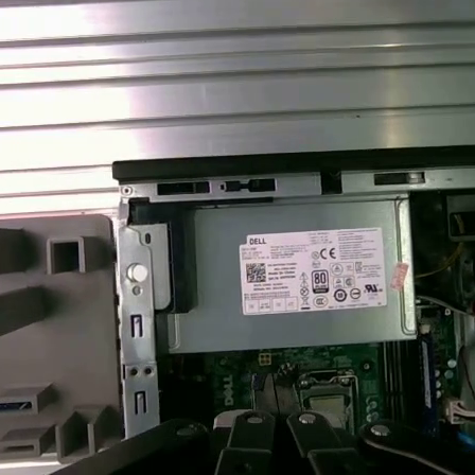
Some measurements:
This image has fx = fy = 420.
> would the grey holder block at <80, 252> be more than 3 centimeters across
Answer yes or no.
yes
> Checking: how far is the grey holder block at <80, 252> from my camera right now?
33.4 centimeters
